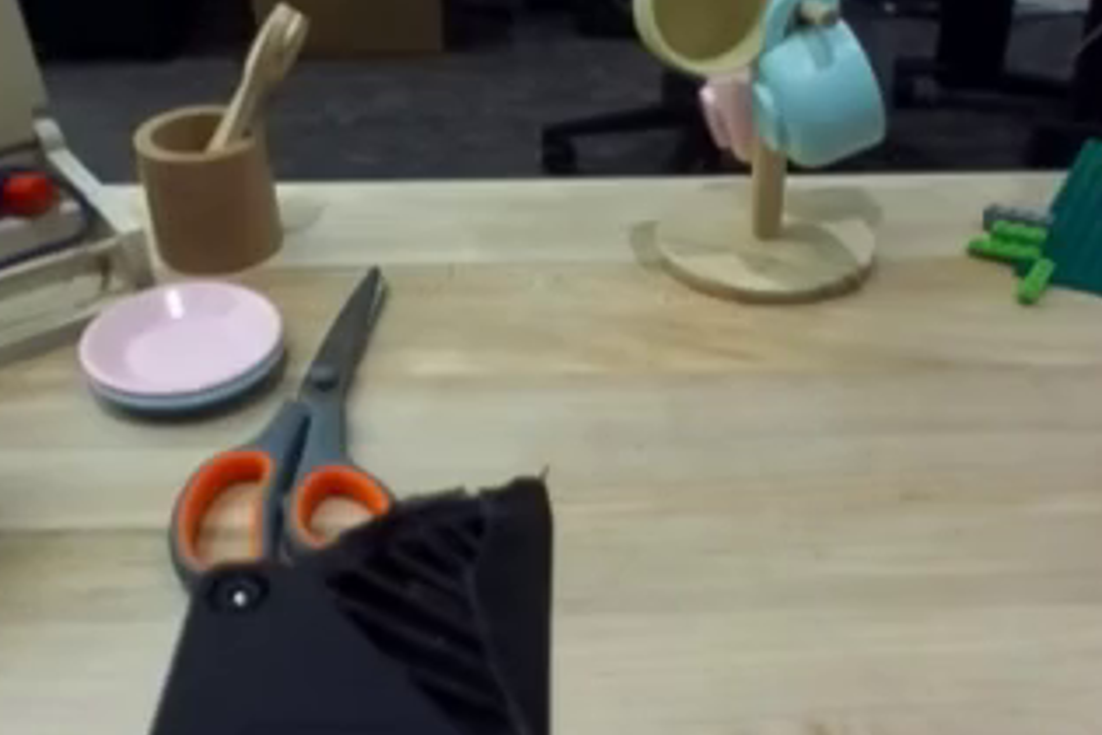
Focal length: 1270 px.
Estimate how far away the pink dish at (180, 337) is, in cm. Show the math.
Physical size ≈ 7.9 cm
Edges: (82, 337), (278, 337)
Size in the image = 278 - 82 = 196 px
Depth = focal length * physical size / size in the image = 1270 * 7.9 / 196 = 51.2 cm
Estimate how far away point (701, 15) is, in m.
0.511
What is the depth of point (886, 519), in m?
0.446
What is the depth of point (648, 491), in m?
0.460
